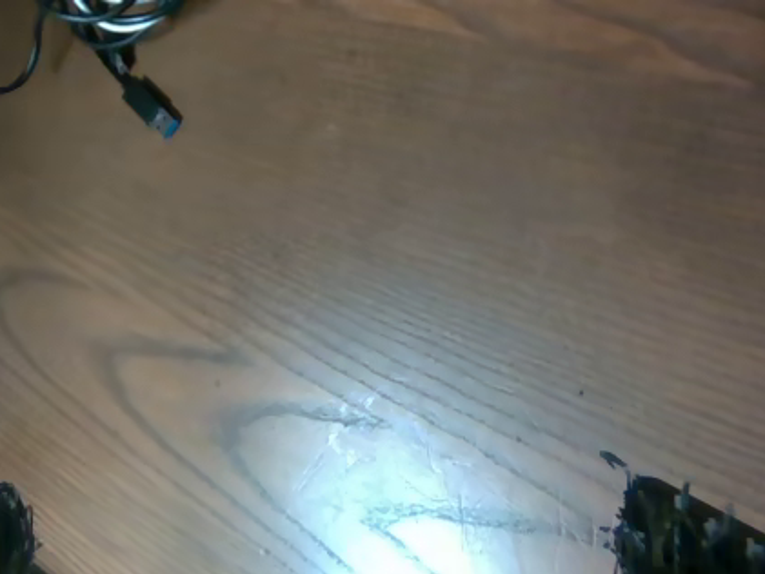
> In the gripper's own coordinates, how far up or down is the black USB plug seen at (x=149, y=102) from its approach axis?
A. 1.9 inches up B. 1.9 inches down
A.
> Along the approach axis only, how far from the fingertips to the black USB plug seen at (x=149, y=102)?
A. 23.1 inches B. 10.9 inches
B.
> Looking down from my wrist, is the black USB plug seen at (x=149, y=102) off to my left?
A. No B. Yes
B.
